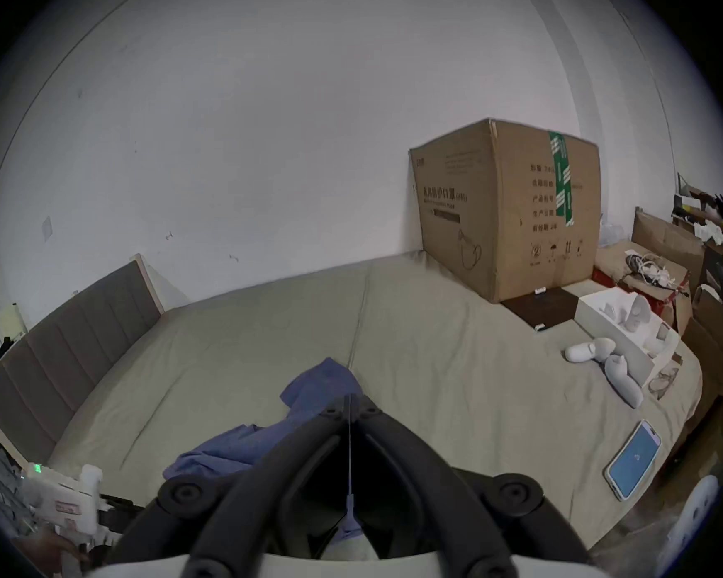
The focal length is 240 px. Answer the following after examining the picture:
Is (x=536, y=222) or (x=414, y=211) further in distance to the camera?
(x=414, y=211)

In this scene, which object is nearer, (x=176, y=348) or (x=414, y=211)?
(x=176, y=348)

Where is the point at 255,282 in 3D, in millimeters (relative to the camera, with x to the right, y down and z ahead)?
(-529, -36, 1102)

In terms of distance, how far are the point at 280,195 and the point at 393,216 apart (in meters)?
0.528

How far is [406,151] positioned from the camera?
950 millimetres

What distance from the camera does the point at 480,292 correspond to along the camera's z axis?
0.655 m

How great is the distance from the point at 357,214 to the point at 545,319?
0.851 m

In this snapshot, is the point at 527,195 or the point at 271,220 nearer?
the point at 527,195

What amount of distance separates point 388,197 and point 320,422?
107.1 cm

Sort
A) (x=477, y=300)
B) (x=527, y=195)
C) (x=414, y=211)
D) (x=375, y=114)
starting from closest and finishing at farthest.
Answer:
(x=527, y=195)
(x=477, y=300)
(x=375, y=114)
(x=414, y=211)

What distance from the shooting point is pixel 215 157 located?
82.8 centimetres

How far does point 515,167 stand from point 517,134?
0.090 m

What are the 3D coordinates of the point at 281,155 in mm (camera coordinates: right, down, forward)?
(-339, -586, 885)

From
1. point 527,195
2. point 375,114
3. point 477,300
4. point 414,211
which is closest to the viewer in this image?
point 527,195

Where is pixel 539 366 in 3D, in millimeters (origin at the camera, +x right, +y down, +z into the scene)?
(351, 145, 362)

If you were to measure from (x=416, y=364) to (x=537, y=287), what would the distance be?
1.604 ft

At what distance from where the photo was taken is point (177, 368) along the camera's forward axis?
1.684 ft

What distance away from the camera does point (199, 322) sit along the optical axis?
76.5 centimetres

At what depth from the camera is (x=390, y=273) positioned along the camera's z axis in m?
0.889

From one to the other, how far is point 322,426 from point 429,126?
3.954ft

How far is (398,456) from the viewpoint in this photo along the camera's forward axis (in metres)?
0.061

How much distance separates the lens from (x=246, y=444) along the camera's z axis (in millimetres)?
296

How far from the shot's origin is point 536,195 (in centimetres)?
48.4
